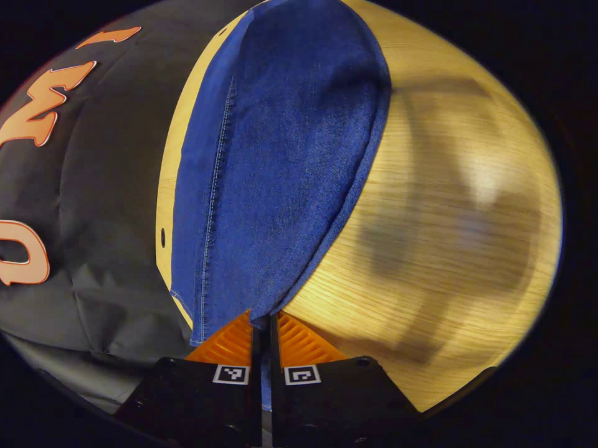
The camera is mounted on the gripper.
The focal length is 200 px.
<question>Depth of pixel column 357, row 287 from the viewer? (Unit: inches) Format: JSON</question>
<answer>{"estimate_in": 3.7}</answer>
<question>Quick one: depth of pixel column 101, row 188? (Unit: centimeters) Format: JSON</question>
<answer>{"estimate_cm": 29.4}</answer>
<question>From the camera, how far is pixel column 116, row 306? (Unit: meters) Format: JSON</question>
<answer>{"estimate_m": 0.320}</answer>
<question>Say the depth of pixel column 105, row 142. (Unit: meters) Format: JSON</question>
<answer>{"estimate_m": 0.265}</answer>
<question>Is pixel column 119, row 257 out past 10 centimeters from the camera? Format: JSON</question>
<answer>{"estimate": true}</answer>
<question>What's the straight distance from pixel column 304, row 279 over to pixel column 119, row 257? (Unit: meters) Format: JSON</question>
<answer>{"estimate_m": 0.537}</answer>
